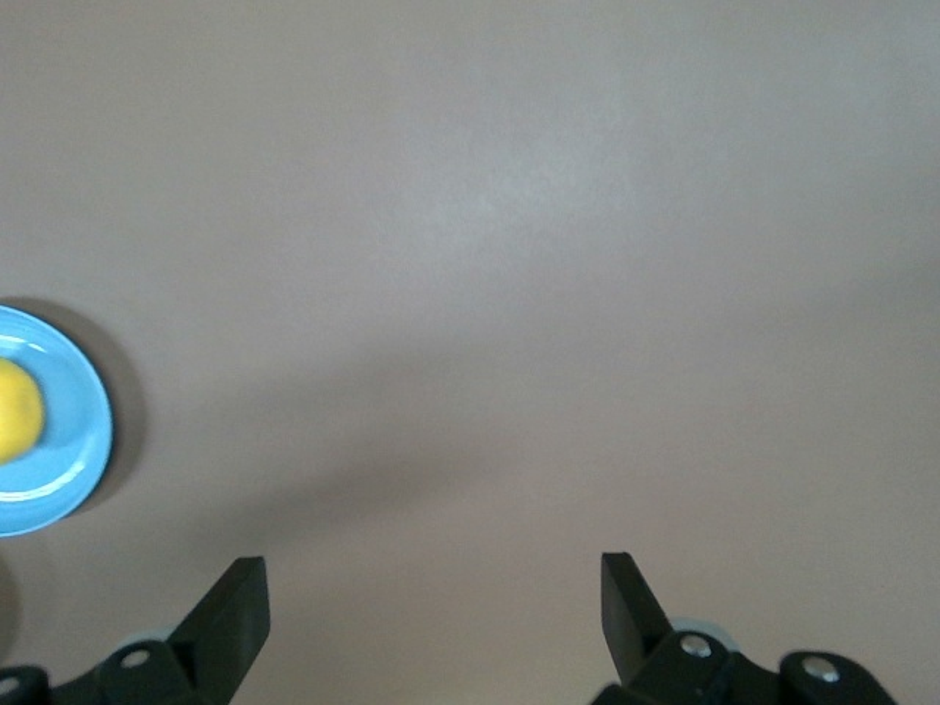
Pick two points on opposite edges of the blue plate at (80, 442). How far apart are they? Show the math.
True size ≈ 16.3 cm
Edge pixels: (56, 329), (56, 520)
Apparent size = 520 − 329 = 191 px
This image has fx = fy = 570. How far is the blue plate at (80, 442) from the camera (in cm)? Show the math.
Depth = focal length × true size / apparent size = 570 × 16.3 / 191 = 48.6 cm
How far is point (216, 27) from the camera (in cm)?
45.6
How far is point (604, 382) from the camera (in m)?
0.52
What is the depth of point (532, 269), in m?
0.50
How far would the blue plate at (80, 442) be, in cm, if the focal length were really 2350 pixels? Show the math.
Depth = focal length × true size / apparent size = 2350 × 16.3 / 191 = 200.5 cm
